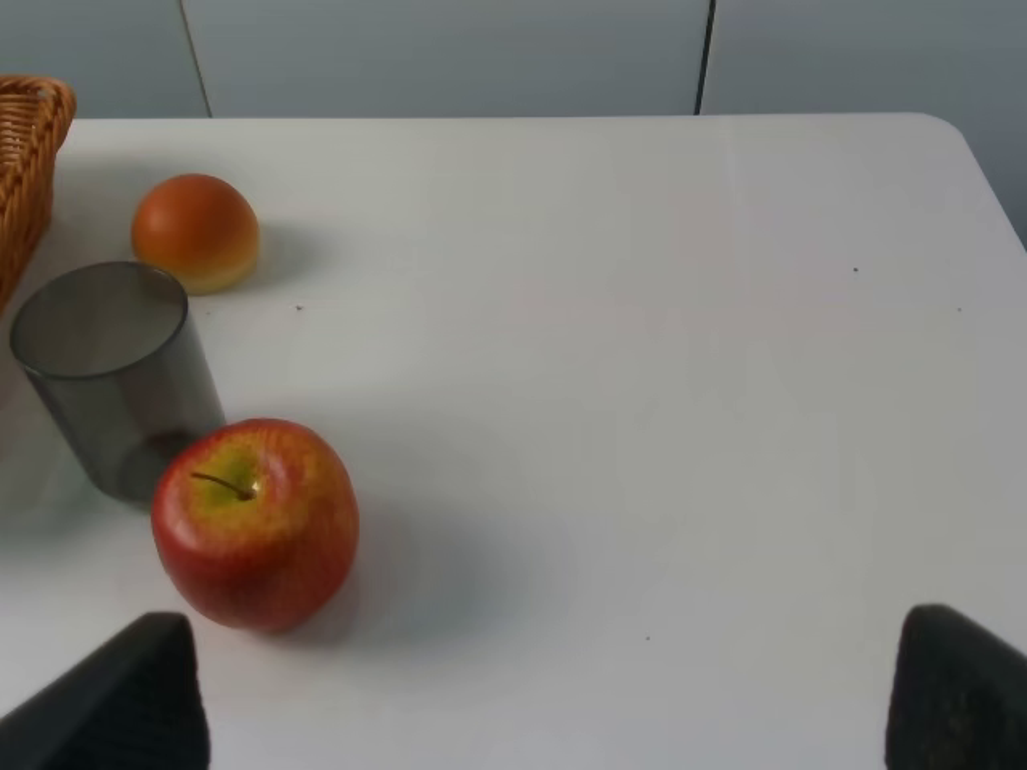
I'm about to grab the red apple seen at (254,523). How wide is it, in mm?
73 mm
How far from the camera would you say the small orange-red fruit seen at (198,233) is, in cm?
51.7 cm
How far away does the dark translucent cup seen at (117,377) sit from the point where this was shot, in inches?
14.7 in
